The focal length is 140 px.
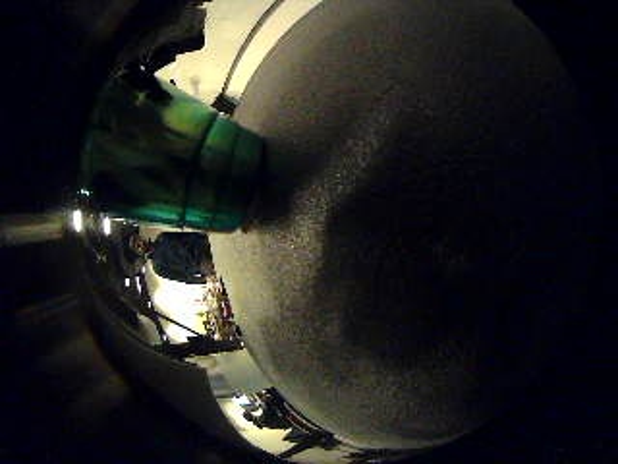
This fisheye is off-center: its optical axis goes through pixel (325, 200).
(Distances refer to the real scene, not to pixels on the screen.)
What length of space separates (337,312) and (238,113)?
19.10 inches

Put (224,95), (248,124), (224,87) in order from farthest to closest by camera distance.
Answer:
(224,95), (224,87), (248,124)

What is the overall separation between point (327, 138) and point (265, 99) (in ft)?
0.408

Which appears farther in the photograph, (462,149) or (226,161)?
(226,161)

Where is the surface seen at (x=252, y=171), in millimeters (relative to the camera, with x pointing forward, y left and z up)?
(71, 43, 15)

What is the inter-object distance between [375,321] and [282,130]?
0.080 metres

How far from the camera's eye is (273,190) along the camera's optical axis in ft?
0.198

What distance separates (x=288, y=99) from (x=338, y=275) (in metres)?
0.089

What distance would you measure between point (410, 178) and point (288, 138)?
5.3 centimetres

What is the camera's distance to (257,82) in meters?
0.230

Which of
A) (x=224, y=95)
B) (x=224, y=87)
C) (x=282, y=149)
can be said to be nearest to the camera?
(x=282, y=149)

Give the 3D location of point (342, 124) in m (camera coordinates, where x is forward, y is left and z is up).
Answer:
(0.039, -0.002, 0.021)

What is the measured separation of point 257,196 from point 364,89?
6.8cm

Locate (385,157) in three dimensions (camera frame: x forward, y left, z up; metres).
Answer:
(0.029, -0.011, 0.009)

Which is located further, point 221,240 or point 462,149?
point 221,240

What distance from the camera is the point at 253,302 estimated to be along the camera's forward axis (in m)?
0.065

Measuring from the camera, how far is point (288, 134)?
61mm

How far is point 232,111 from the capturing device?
889 mm

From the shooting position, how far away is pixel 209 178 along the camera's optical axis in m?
0.053

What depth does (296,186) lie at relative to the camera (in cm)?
4.9

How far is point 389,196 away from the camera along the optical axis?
0.089 ft

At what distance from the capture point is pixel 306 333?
36 millimetres

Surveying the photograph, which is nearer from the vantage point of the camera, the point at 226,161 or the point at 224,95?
the point at 226,161
